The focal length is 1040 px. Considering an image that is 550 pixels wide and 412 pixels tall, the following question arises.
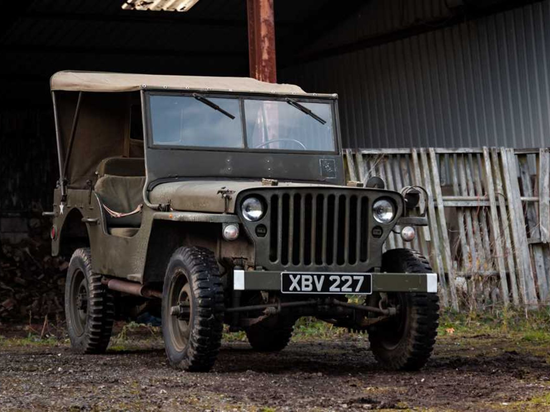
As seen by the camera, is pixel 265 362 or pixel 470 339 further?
pixel 470 339

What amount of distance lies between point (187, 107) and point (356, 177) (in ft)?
13.0

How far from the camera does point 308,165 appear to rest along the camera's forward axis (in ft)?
25.9

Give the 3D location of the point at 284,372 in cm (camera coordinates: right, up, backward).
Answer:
(6, -111, -690)

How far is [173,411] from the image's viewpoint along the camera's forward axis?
5.03 m

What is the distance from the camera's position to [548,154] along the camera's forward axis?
38.5 ft

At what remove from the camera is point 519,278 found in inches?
445

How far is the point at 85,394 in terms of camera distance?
561 centimetres

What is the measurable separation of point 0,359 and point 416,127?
8.97 meters

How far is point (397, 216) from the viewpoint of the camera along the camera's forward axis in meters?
6.77

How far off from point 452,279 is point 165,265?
453 cm

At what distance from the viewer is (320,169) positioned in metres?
7.94

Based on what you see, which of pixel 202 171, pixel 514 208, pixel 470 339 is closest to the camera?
pixel 202 171

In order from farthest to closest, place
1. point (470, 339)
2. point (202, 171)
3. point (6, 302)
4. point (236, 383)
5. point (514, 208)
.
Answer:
point (6, 302)
point (514, 208)
point (470, 339)
point (202, 171)
point (236, 383)

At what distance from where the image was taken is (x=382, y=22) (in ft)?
53.4

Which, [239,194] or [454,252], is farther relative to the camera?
[454,252]

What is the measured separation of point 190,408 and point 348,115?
1250 centimetres

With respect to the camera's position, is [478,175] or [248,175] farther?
[478,175]

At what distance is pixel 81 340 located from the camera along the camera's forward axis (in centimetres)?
871

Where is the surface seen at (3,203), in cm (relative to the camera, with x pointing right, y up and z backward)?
(-526, 5, -2004)

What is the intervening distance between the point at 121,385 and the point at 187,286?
3.27ft

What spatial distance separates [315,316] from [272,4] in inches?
195

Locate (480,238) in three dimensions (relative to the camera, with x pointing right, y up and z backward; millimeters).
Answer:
(2254, -357, -11406)
